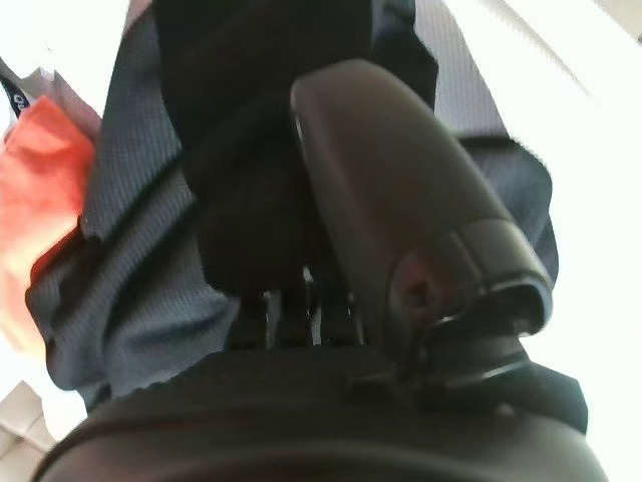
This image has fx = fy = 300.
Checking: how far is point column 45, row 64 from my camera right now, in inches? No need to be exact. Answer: I'd say 8 in.
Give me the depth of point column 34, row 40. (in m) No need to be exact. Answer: Around 0.21 m.
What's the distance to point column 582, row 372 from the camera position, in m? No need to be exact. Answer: It's about 0.24 m away.
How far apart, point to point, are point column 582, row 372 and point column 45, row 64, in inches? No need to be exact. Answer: About 18 in apart.
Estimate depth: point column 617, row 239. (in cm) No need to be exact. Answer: That's 21 cm.
